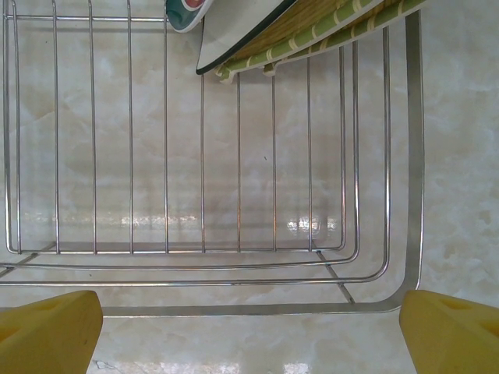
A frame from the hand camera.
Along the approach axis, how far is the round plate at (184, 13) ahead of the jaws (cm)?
About 18.9 cm
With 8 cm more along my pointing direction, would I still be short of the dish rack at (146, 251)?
Yes
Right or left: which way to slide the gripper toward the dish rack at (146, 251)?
Left
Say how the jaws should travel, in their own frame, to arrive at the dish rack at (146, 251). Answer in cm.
Left 9.4 cm, then down 9.8 cm, then forward 15.8 cm
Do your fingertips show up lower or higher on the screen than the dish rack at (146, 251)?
Lower
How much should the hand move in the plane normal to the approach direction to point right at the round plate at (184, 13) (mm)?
Left 48 mm, then up 92 mm
